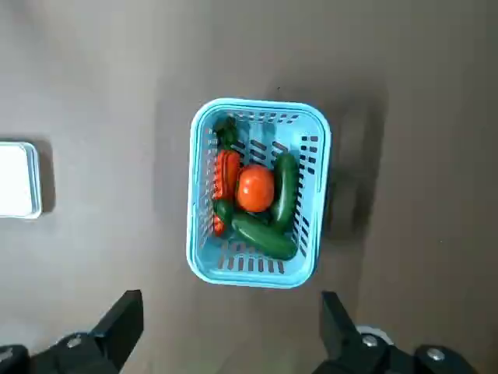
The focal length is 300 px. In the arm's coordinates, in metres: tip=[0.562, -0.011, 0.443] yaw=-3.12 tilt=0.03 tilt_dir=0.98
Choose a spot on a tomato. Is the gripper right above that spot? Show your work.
Tomato: at (256, 189)
Spot straight below the gripper: (249, 190)
Gap right in the picture ≈ 0.012 m
Gap up in the picture ≈ 0.001 m
Picture right, in the arm's axes = (cos(yaw), sin(yaw)) = (cos(-3.12), sin(-3.12)) = (-1.000, -0.022)
Picture up, in the arm's axes = (-sin(yaw), cos(yaw)) = (0.022, -1.000)
Move = gap right × picture right + gap up × picture up = 0.012 × (-1.000, -0.022) + 0.001 × (0.022, -1.000) = (-0.012, -0.001) m
Target = tip + move = (0.562, -0.011) + (-0.012, -0.001) = (0.550, -0.012) m
Distance to move = √((-0.012)² + (-0.001)²) = 0.012 m
Lined up (within 0.02 m)? 0.012 < 0.02, so yes
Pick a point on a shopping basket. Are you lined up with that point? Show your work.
Shopping basket: at (315, 195)
Spot straight below the gripper: (249, 190)
Gap right in the picture ≈ 0.099 m
Gap up in the picture ≈ 0.001 m
Picture right, in the arm's axes = (cos(yaw), sin(yaw)) = (cos(-3.12), sin(-3.12)) = (-1.000, -0.022)
Picture up, in the arm's axes = (-sin(yaw), cos(yaw)) = (0.022, -1.000)
Move = gap right × picture right + gap up × picture up = 0.099 × (-1.000, -0.022) + 0.001 × (0.022, -1.000) = (-0.099, -0.003) m
Target = tip + move = (0.562, -0.011) + (-0.099, -0.003) = (0.463, -0.014) m
Distance to move = √((-0.099)² + (-0.003)²) = 0.099 m
Lined up (within 0.02 m)? 0.099 ≥ 0.02, so no
